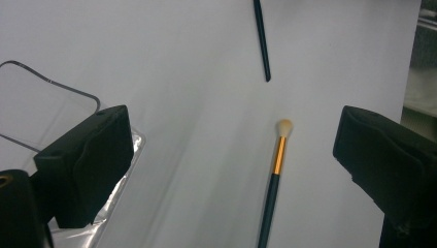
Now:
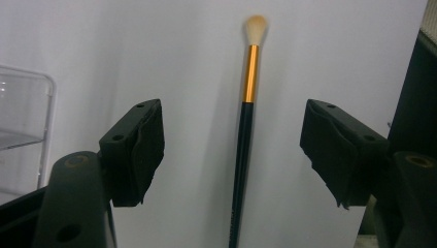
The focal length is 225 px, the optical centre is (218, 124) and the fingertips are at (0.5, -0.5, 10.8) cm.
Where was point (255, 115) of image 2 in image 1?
[280, 184]
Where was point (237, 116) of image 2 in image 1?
[267, 184]
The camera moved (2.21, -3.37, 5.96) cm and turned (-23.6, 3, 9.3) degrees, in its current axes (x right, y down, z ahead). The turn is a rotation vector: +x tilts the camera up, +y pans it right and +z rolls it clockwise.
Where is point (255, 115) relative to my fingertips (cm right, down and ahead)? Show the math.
Match in image 1: (280, 184)
Lens distortion: small
With the camera's turn undone = (280, 184) rotated by (23.6, -3, -9.3) degrees = (268, 80)
Parallax in y = 80 - 115 = -35 px
Pixels from centre = 80 - 124 = -44 px
Depth = (focal length · move down - pixels from centre · move ahead) / parallax = (225 · (-3.37) - (-44) · 5.96) / (-35) = (-758.25 - (-262.24)) / (-35) = -496.01 / (-35) = 14.2 cm
Right of the camera = (x - centre x) · depth / focal length = (255 - 218) · 14.2 / 225 = 2.3 cm
Down from the camera = (y - centre y) · depth / focal length = (115 - 124) · 14.2 / 225 = -0.6 cm
Offset = (right, down, depth) - fingertips = (2.3, -0.6, 14.2) - (0.5, -0.5, 10.8) = (1.8, -0.1, 3.4) cm
Between the fingers? no
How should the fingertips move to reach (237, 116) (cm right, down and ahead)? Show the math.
Match in image 1: (267, 184)
Lens distortion: small
With the camera's turn undone = (267, 184) rotated by (23.6, -3, -9.3) degrees = (255, 82)
Parallax in y = 82 - 116 = -34 px
Pixels from centre = 82 - 124 = -42 px
Depth = (focal length · move down - pixels from centre · move ahead) / parallax = (225 · (-3.37) - (-42) · 5.96) / (-34) = (-758.25 - (-250.32)) / (-34) = -507.93 / (-34) = 14.9 cm
Right of the camera = (x - centre x) · depth / focal length = (237 - 218) · 14.9 / 225 = 1.3 cm
Down from the camera = (y - centre y) · depth / focal length = (116 - 124) · 14.9 / 225 = -0.5 cm
Offset = (right, down, depth) - fingertips = (1.3, -0.5, 14.9) - (0.5, -0.5, 10.8) = (0.8, 0.0, 4.1) cm
Between the fingers? no
